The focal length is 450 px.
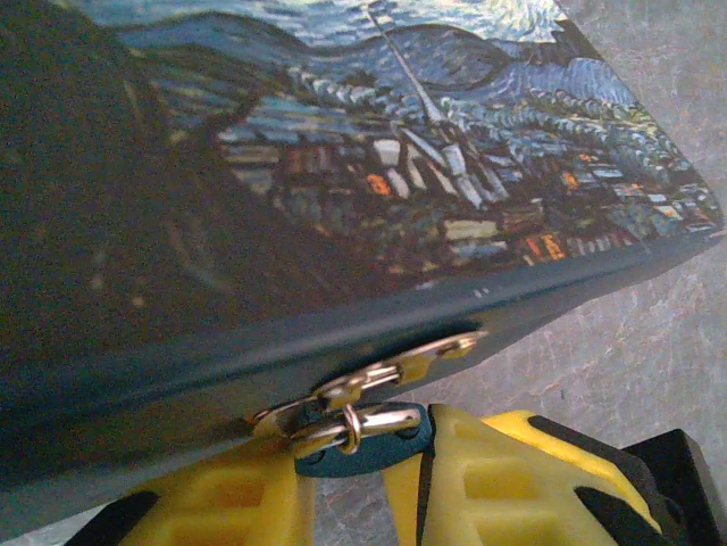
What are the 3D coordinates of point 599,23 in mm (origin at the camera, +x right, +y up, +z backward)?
(159, 165, -291)

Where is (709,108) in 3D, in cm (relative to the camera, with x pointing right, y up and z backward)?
(30.8, 14.5, -38.9)

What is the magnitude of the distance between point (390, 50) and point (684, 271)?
399mm

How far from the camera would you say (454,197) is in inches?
2.45

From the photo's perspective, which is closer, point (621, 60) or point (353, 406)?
point (353, 406)

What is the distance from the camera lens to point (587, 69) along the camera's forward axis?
97mm

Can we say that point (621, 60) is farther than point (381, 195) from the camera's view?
Yes

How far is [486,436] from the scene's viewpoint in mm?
80

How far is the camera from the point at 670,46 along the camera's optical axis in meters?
0.35

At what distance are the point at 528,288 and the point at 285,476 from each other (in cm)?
4.6

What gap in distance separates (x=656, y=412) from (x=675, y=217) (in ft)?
1.09

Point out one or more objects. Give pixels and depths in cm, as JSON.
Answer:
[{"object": "padlock", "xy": [369, 446], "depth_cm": 7.5}]

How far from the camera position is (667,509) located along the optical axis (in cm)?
12.3

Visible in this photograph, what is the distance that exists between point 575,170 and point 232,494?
0.08m

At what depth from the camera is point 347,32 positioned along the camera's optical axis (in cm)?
6.8

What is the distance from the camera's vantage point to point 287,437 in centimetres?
7.7

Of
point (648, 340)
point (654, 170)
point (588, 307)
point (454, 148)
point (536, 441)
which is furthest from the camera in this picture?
point (648, 340)

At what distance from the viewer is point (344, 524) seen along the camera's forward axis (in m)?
0.19
